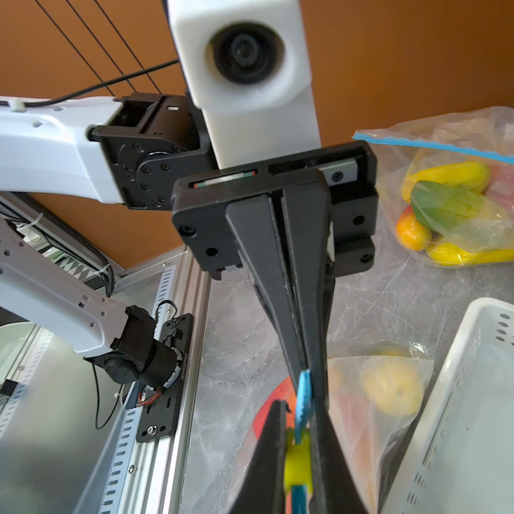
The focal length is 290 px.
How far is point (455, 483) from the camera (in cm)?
28.4
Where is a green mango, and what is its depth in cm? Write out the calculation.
Location: (443, 204)
Endpoints: (410, 203), (477, 214)
Size in the image = sqrt((477 - 410)**2 + (214 - 203)**2) = 68 px
True size ~ 7.7 cm
Depth = focal length * true size / size in the image = 290 * 7.7 / 68 = 32.8 cm
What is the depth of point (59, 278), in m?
0.344
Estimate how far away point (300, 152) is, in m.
0.151
